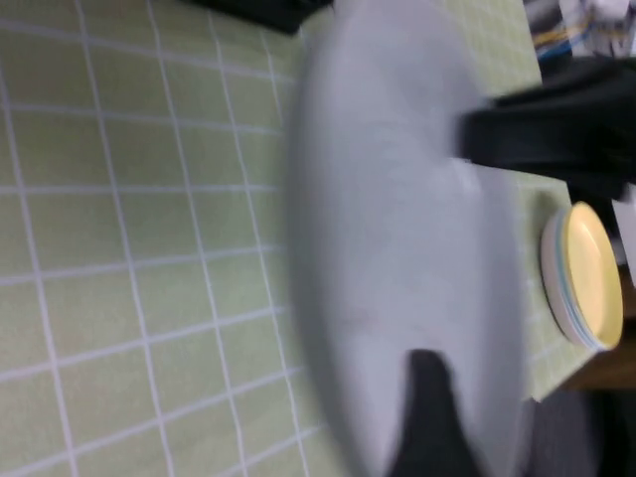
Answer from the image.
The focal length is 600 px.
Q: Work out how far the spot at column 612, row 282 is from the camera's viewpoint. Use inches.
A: 33 inches
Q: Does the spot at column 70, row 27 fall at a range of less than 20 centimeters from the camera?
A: No
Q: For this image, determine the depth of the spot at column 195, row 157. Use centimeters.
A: 38 centimeters
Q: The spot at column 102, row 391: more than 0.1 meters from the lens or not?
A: Yes
